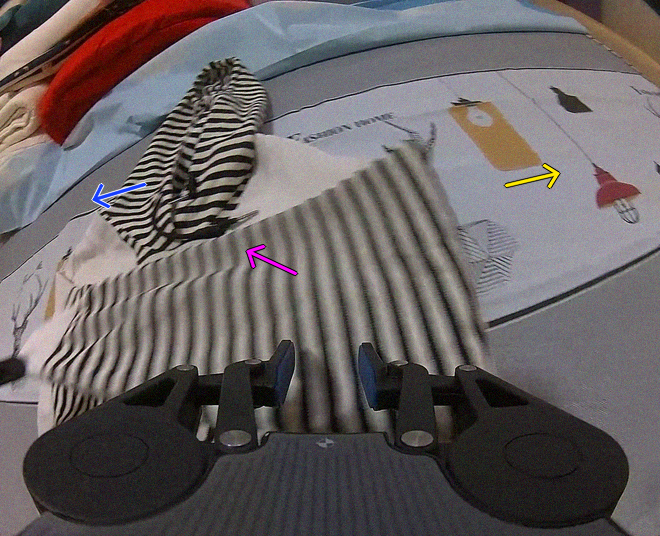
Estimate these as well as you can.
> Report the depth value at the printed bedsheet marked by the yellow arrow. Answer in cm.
22.1
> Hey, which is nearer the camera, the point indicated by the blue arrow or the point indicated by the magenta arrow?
point indicated by the magenta arrow
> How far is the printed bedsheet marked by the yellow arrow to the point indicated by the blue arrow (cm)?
67.4
